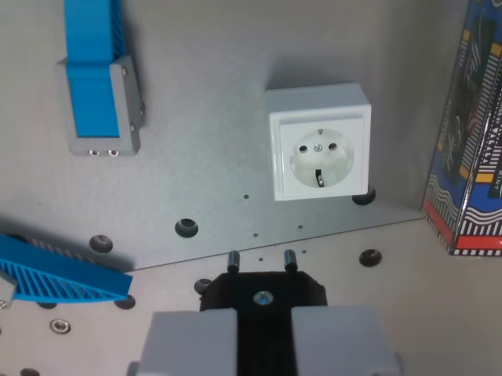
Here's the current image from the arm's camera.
With x growing to the right, is centre_x minus the grey bracket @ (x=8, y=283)'s x greater than zero? -> yes
Facing the same way as the lens, would the patterned box @ (x=463, y=203) be off to your left or right? -> right
If this photo were flipped vertically, top to bottom, would the standalone white socket be on the right or left side of the grey bracket? -> right
Which side edge of the frame is the patterned box @ (x=463, y=203) farthest from: left or right? -> left
